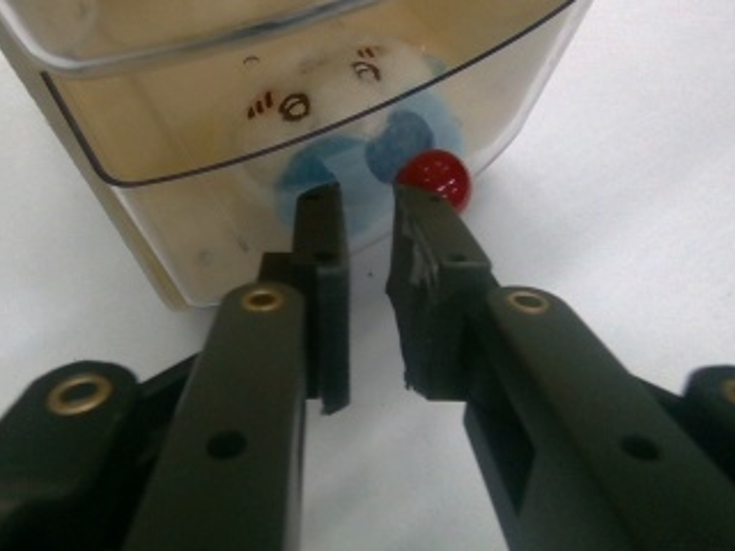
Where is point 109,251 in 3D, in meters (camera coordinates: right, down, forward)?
(-0.086, -0.008, 0.159)

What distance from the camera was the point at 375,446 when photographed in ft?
0.470

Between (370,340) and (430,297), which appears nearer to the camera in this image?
(430,297)

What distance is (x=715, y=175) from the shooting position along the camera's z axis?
0.641 ft

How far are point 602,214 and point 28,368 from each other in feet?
0.643

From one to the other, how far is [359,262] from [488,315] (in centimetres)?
9.0

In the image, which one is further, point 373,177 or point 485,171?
point 485,171

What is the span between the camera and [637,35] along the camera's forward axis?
225mm

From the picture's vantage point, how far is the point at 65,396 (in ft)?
0.202

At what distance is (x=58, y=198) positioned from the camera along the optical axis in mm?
166

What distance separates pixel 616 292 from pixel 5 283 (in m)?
0.200

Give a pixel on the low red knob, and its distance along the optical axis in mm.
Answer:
(435, 175), 100 mm

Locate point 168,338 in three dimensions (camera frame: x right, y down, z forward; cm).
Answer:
(-6.1, 1.9, 14.9)

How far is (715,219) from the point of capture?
0.187 m

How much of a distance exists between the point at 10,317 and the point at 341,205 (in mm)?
117

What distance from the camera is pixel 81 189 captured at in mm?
168

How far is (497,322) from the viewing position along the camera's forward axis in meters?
0.077

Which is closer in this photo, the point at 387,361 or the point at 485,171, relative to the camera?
the point at 387,361
